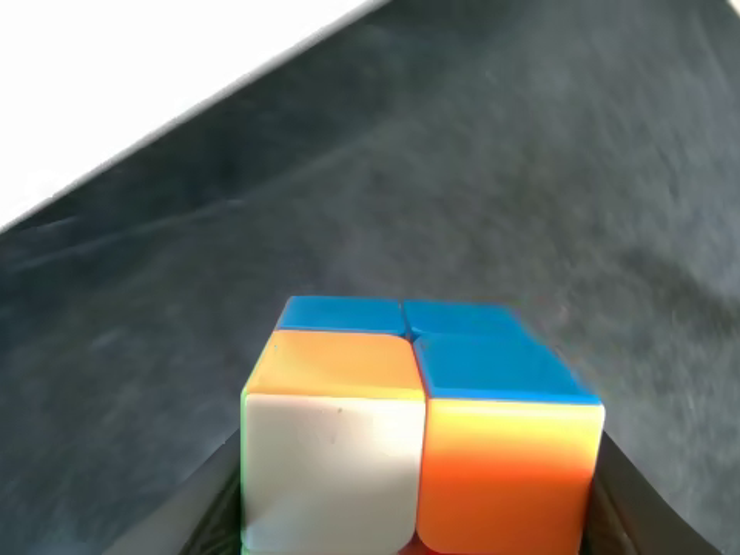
3D distance between pixel (108, 324) and pixel (421, 94) - 258 mm.
pixel (537, 457) camera depth - 74 mm.
the multicoloured two-by-two puzzle cube @ (418, 417) z-depth - 73 mm.
distance camera to pixel (421, 94) - 346 mm.
range to pixel (6, 361) - 325 mm.
distance between pixel (537, 457) and the multicoloured two-by-two puzzle cube @ (418, 417) - 19 mm.
camera-to-pixel (105, 307) distance - 329 mm.
